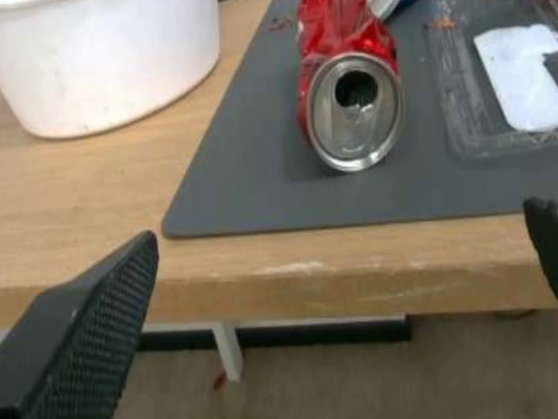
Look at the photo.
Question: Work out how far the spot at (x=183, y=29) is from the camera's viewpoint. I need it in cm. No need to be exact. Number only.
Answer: 37

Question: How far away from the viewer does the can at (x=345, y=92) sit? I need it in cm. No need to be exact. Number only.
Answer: 25

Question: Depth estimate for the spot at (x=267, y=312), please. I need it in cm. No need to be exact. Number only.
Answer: 23

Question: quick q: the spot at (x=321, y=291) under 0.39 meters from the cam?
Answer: Yes.

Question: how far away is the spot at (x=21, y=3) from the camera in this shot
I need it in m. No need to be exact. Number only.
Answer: 0.30

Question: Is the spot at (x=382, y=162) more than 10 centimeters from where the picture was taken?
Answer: Yes.

